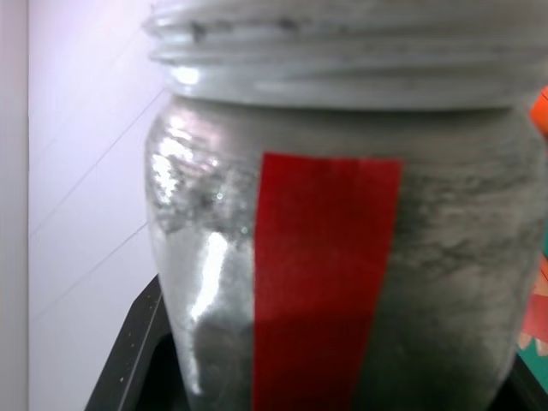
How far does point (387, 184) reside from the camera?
0.047 metres

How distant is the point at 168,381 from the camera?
6.3 centimetres

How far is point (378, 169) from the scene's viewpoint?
0.047 m

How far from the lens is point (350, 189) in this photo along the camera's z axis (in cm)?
4.4

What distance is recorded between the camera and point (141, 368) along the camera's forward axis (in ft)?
0.189

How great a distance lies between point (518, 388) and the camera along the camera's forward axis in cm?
6.4

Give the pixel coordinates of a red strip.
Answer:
(320,273)
